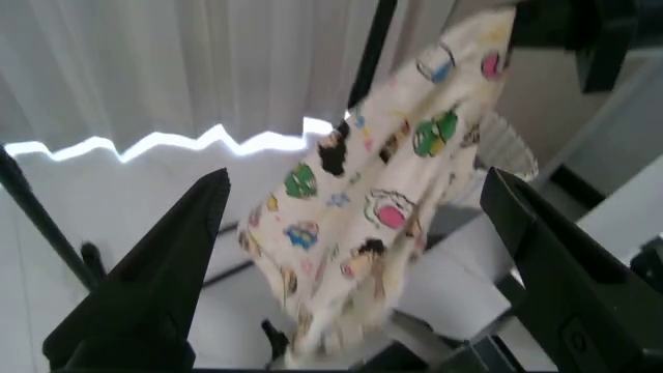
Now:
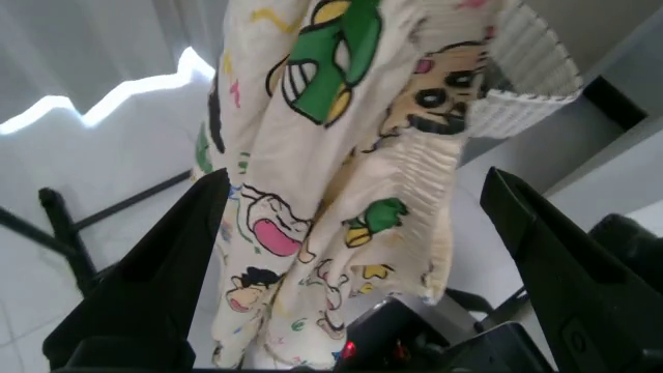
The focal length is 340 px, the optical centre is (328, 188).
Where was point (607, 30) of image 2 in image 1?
[560, 129]
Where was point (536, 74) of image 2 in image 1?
[503, 159]
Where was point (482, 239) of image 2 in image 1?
[473, 304]
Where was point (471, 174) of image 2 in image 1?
[460, 245]
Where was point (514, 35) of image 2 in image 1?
[483, 130]
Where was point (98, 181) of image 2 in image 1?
[132, 238]
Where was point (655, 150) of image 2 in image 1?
[601, 219]
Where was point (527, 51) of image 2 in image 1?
[495, 141]
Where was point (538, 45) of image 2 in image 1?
[502, 137]
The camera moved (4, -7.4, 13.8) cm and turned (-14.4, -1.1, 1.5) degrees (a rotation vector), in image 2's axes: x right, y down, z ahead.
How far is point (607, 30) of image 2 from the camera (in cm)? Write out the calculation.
Same point in image 1: (560, 129)
Lens distortion: small
Without the rotation = (560, 129) rotated by (14.4, 1.1, -1.5) degrees = (587, 26)
Disparity in x = 587 - 607 = -20 px
Pixels from centre = 587 - 328 = 259 px
Depth = (focal length * move right - pixels from centre * move ahead) / disparity = (340 * 4 - 259 * 13.8) / (-20) = (1360 - 3574.2) / (-20) = -2214.2 / (-20) = 110.7 cm
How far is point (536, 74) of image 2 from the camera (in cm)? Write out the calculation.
Same point in image 1: (503, 159)
Lens distortion: small
Without the rotation = (503, 159) rotated by (14.4, 1.1, -1.5) degrees = (520, 63)
Disparity in x = 520 - 536 = -16 px
Pixels from centre = 520 - 328 = 192 px
Depth = (focal length * move right - pixels from centre * move ahead) / disparity = (340 * 4 - 192 * 13.8) / (-16) = (1360 - 2649.6) / (-16) = -1289.6 / (-16) = 80.6 cm
